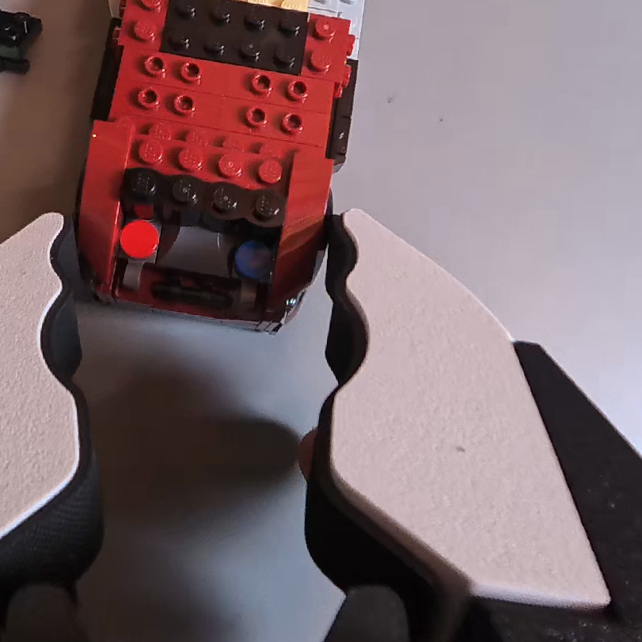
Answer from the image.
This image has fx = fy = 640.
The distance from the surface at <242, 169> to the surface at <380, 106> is 6 centimeters.
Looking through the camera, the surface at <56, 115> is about 15 centimeters away.
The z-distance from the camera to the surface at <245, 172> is 13 centimeters.
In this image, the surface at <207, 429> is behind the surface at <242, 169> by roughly 3 centimeters.
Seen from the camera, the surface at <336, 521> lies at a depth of 8 centimeters.
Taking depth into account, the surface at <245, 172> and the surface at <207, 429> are 6 centimeters apart.
